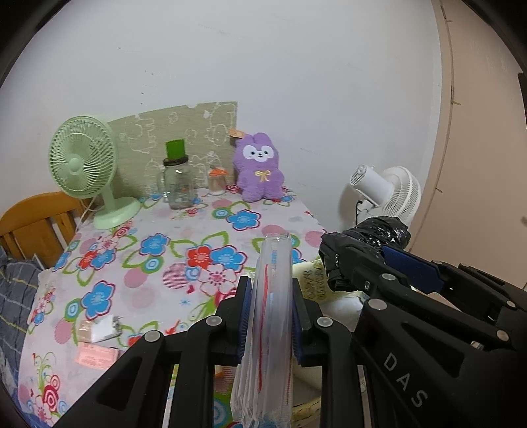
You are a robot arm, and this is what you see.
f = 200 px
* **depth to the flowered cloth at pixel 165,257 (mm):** 368
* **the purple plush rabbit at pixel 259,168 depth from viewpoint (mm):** 546
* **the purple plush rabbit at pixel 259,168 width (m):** 0.125
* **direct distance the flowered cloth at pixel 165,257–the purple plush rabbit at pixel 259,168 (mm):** 340
